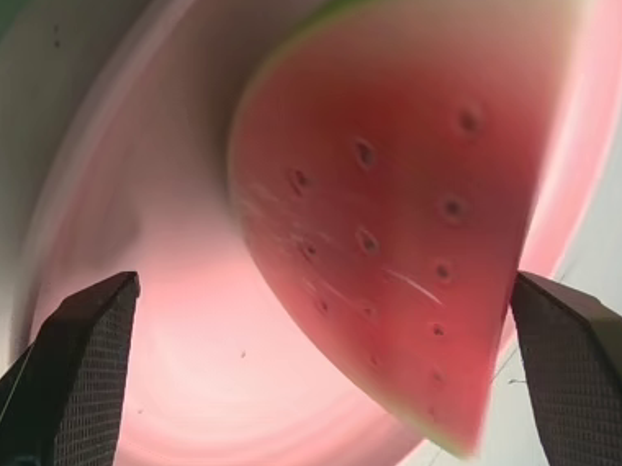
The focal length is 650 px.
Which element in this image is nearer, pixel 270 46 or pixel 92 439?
pixel 92 439

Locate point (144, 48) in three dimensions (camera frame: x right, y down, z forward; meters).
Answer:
(-0.030, -0.034, 0.117)

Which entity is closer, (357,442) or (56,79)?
(56,79)

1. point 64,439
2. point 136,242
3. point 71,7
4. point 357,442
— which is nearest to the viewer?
point 64,439

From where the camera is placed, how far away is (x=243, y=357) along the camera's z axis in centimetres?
18.6

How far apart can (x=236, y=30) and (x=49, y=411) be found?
0.084 meters

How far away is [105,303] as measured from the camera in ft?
0.347

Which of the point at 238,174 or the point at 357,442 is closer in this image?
the point at 238,174

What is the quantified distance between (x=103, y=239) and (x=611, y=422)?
97 mm

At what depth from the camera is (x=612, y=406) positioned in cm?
9.1

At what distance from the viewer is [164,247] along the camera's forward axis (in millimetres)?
146

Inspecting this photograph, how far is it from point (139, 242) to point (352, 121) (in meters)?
0.056

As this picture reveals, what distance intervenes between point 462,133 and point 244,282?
0.082m

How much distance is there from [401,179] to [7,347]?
84 millimetres

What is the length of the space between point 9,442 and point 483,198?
0.265 feet

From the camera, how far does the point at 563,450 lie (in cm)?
10.4

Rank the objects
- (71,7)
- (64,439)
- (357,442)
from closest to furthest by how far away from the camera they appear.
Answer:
(64,439)
(71,7)
(357,442)

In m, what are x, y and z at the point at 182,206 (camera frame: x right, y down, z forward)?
(-0.029, -0.006, 0.144)

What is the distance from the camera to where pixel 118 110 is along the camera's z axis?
0.395 ft

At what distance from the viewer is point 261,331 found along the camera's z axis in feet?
0.610

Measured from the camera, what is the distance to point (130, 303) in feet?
0.390

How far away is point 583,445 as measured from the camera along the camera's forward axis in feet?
0.321

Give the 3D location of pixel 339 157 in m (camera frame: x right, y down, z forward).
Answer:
(0.005, -0.014, 0.120)
